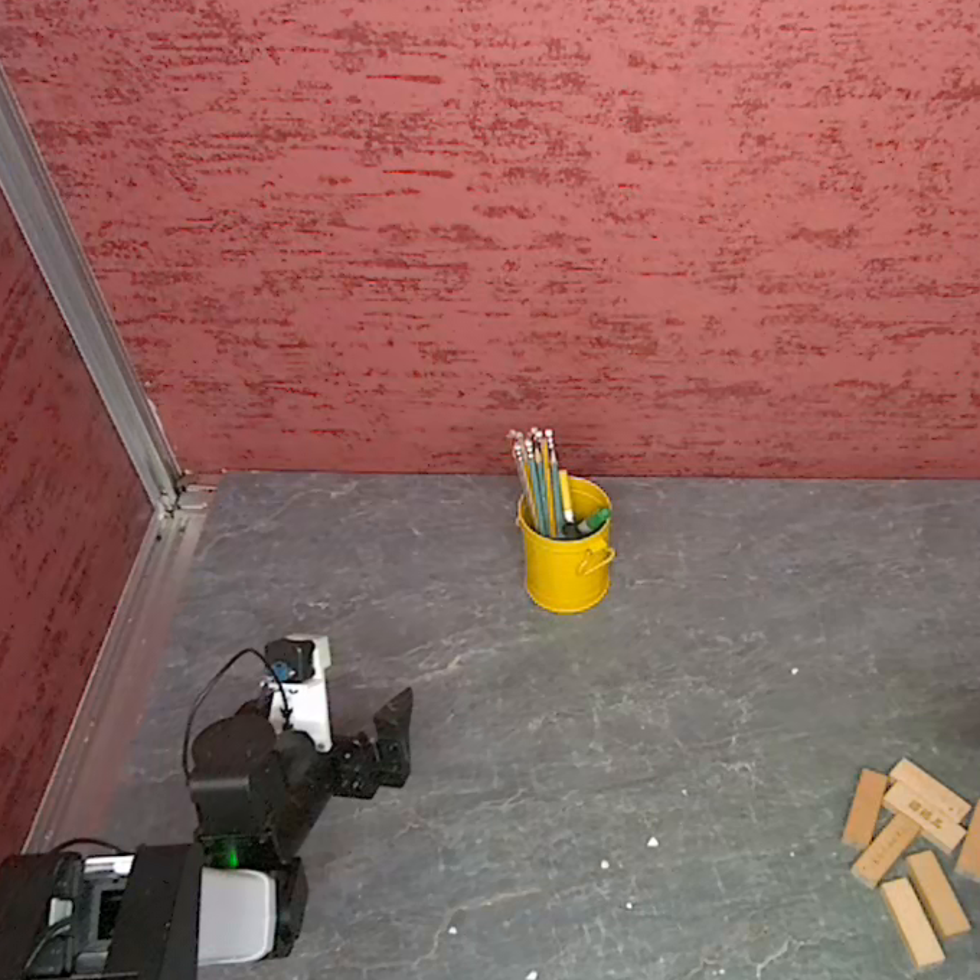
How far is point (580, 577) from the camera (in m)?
1.074
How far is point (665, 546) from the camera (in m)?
1.175
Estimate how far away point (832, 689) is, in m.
1.061
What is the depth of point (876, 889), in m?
0.918
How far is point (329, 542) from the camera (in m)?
1.185
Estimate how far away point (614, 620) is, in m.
1.113
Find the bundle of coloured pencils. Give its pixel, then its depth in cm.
(551, 499), 105.3 cm
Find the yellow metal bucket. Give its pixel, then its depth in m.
(567, 572), 1.063 m
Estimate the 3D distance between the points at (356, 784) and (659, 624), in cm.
38.1
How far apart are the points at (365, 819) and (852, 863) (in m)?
0.445
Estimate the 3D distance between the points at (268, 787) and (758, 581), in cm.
59.6
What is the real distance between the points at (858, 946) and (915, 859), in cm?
9.7
